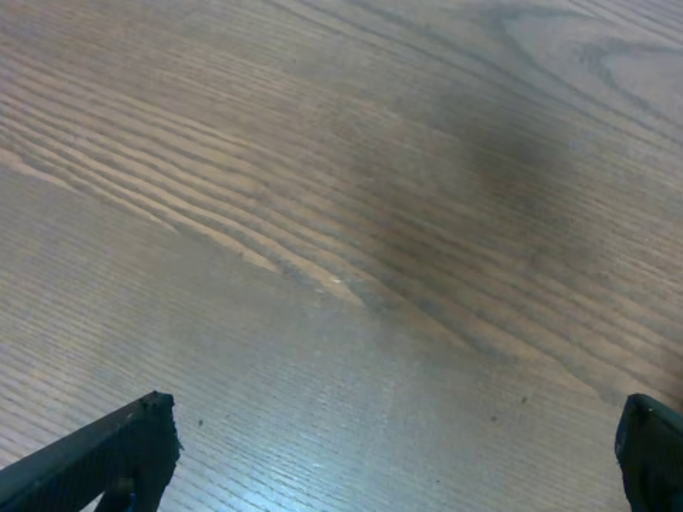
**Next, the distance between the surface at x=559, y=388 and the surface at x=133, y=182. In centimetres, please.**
About 31.9 cm

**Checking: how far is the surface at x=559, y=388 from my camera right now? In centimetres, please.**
About 27.9 cm

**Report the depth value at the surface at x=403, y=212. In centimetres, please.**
About 31.8 cm

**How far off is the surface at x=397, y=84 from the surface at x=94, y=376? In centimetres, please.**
About 28.6 cm

